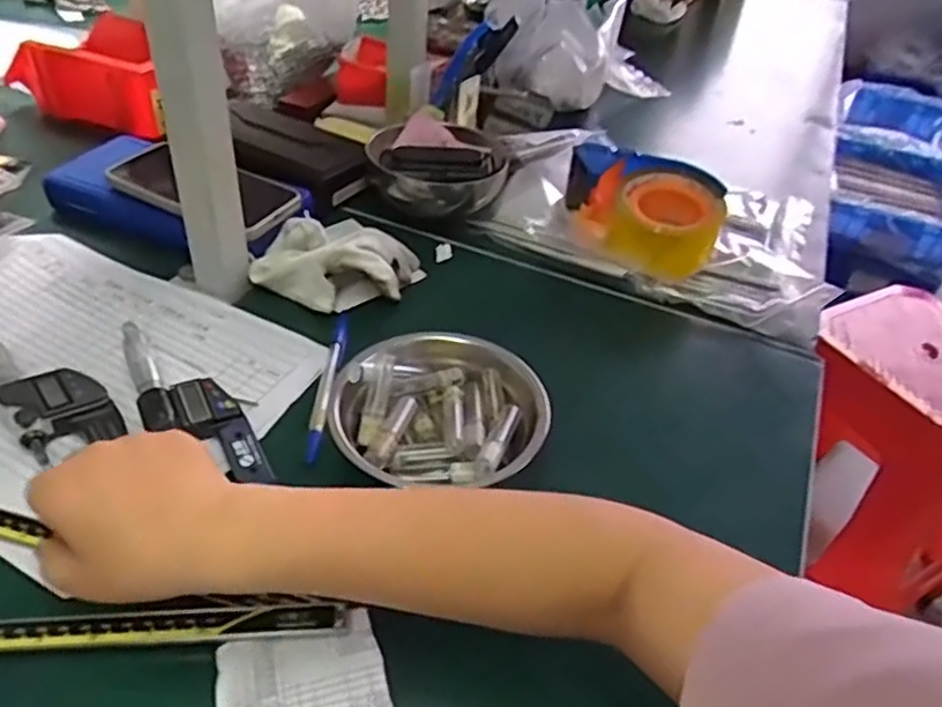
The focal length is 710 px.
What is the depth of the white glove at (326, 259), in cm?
56.5
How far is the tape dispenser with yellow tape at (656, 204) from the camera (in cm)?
62.0
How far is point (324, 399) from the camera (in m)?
0.485
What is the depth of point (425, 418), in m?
0.410
